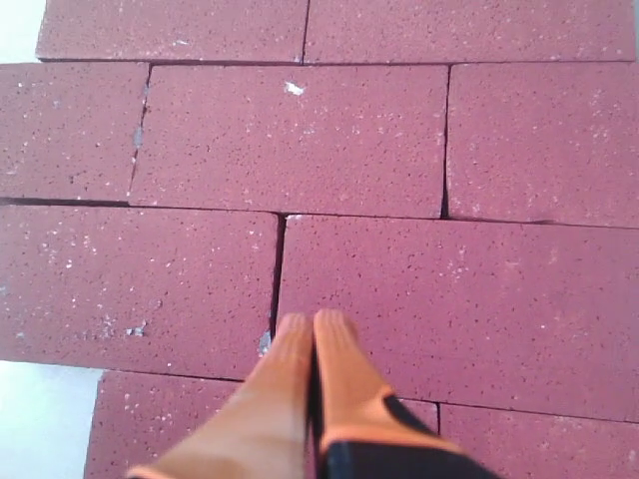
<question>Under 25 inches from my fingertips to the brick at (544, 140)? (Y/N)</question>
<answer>Y</answer>
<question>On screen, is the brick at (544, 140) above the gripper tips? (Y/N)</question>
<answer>Y</answer>
